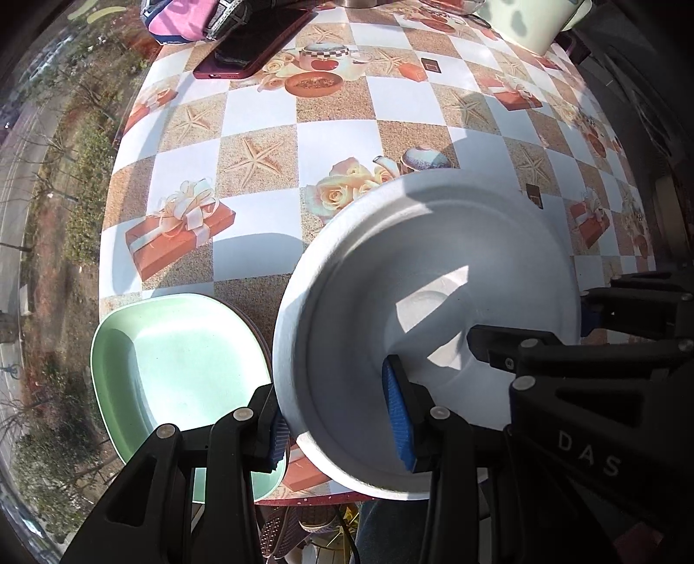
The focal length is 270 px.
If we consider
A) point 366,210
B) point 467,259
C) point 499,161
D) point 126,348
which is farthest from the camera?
point 499,161

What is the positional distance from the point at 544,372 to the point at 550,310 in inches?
2.05

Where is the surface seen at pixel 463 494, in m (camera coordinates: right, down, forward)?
(0.028, 0.045, 0.043)

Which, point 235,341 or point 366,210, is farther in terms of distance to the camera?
point 235,341

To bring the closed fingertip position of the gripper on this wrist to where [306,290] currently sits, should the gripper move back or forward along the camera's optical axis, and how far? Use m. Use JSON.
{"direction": "back", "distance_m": 0.045}

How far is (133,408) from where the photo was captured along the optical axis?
14.5 centimetres

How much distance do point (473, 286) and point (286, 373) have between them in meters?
0.097

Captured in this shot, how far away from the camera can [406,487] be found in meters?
0.089

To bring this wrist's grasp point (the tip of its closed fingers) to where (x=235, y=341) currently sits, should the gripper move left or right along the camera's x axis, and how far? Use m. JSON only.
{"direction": "left", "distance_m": 0.066}

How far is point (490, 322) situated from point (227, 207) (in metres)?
0.182

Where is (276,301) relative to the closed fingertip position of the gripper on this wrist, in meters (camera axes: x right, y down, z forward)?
(-0.041, -0.031, 0.038)

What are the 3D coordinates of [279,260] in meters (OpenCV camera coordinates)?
(-0.040, -0.023, 0.170)

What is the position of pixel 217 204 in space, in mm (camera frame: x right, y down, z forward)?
(-89, -65, 170)

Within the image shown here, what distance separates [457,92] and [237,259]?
258 millimetres

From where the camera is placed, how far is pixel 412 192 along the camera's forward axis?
8.6cm

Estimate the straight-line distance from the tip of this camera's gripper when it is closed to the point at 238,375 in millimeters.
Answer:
72

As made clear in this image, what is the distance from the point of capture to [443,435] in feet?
0.215

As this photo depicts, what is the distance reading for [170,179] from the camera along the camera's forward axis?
169 millimetres

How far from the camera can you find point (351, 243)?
3.57 inches

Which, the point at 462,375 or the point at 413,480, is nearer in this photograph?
the point at 413,480

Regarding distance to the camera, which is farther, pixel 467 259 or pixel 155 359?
pixel 155 359

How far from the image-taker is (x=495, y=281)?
0.117 m

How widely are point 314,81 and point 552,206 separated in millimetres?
249

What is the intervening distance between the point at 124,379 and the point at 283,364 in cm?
15.9

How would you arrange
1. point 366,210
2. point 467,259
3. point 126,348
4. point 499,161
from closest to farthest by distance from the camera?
point 366,210 → point 467,259 → point 126,348 → point 499,161

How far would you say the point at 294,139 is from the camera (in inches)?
6.95

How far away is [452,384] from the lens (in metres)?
0.129
